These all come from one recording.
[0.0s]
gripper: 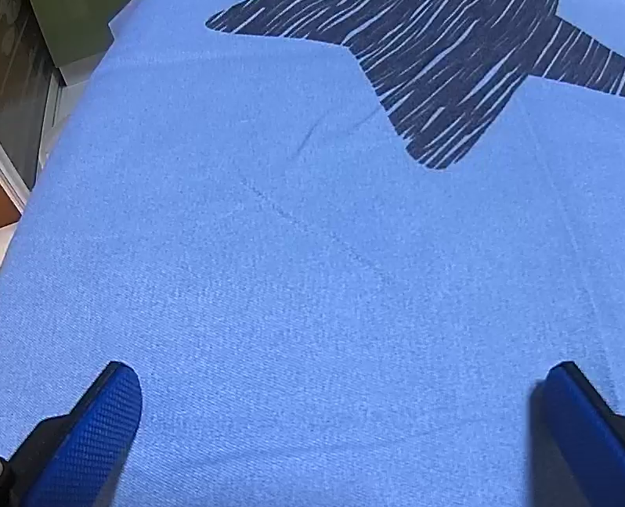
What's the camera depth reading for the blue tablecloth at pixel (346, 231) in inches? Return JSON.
{"answer_in": 5.6}
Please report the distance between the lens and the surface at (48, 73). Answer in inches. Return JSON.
{"answer_in": 51.1}
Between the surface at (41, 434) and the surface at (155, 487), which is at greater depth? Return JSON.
{"answer": "surface at (155, 487)"}
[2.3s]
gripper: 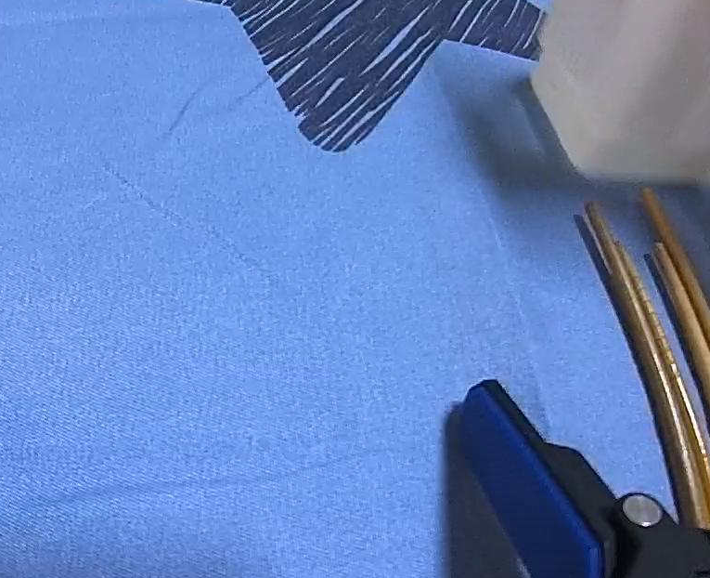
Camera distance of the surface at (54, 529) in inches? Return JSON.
{"answer_in": 3.7}
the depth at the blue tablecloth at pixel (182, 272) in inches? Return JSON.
{"answer_in": 5.1}
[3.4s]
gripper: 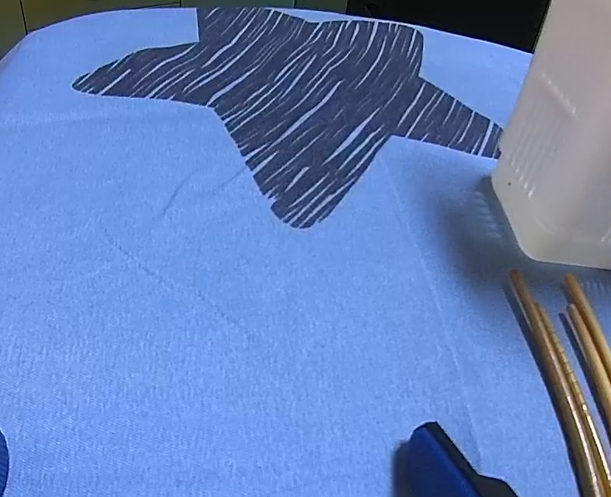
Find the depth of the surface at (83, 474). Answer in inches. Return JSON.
{"answer_in": 3.8}
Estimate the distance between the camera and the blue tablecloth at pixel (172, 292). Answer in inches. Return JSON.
{"answer_in": 5.4}
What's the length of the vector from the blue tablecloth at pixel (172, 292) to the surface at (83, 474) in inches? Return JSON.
{"answer_in": 2.4}
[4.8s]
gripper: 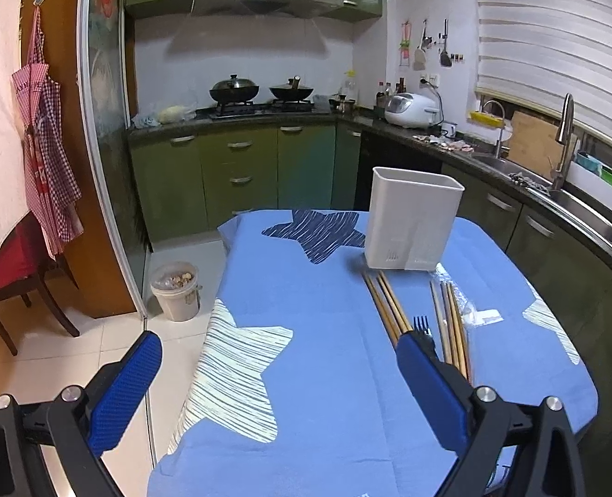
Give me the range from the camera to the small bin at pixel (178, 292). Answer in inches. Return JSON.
{"answer_in": 45.8}
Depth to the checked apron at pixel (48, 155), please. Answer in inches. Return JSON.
{"answer_in": 26.1}
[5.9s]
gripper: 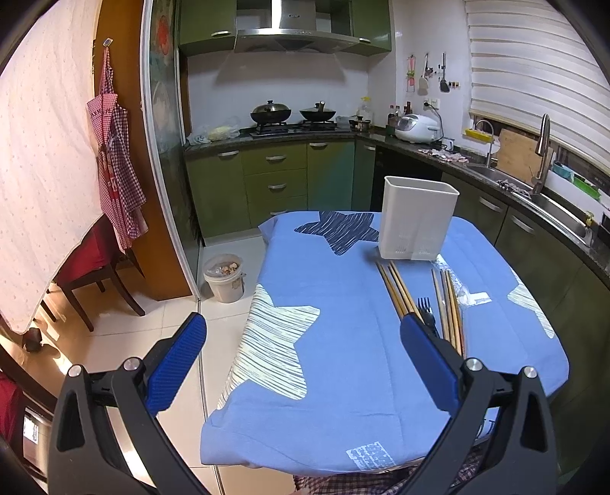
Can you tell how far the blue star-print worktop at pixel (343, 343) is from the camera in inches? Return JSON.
{"answer_in": 12.1}
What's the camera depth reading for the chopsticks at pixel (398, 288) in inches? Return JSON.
{"answer_in": 15.4}
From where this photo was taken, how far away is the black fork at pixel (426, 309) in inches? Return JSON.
{"answer_in": 13.6}
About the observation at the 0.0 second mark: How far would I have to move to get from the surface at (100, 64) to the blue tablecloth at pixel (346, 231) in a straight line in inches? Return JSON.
{"answer_in": 6.1}
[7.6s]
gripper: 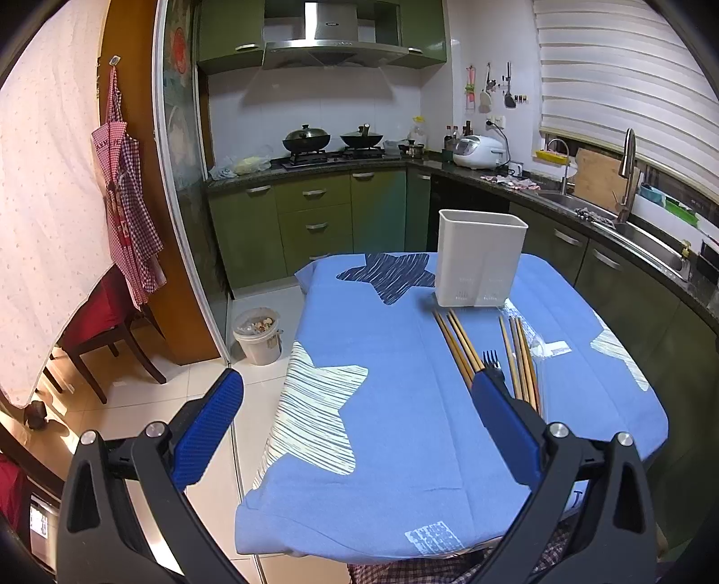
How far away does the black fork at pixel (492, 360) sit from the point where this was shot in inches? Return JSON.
{"answer_in": 14.2}
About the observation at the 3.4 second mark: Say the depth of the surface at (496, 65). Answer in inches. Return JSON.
{"answer_in": 12.0}
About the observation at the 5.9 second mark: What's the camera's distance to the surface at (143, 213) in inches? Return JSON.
{"answer_in": 38.5}
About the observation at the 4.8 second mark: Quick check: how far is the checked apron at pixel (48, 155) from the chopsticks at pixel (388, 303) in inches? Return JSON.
{"answer_in": 45.2}
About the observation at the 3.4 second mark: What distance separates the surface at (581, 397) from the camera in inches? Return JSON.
{"answer_in": 5.2}
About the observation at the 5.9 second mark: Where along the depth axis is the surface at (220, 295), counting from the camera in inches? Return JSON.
{"answer_in": 51.1}
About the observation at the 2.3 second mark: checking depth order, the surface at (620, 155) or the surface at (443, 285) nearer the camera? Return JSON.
{"answer": "surface at (443, 285)"}
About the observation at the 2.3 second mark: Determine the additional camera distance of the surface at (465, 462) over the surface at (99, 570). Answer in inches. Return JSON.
{"answer_in": 1.1}
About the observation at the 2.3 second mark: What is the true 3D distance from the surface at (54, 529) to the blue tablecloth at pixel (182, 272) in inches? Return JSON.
{"answer_in": 2.6}
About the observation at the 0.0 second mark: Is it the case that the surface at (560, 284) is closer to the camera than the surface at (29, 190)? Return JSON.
{"answer": true}
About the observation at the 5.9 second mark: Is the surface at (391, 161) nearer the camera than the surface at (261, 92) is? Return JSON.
{"answer": true}
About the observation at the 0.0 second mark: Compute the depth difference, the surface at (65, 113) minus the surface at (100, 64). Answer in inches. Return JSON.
{"answer_in": 43.3}
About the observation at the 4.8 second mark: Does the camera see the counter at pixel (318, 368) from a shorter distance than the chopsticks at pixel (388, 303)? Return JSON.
{"answer": true}
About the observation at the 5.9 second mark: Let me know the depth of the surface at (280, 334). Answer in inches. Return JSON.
{"answer_in": 12.8}
